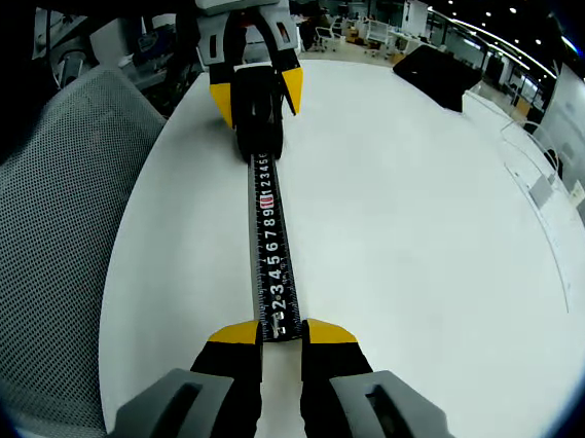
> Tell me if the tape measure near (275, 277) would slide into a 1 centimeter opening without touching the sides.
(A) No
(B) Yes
A
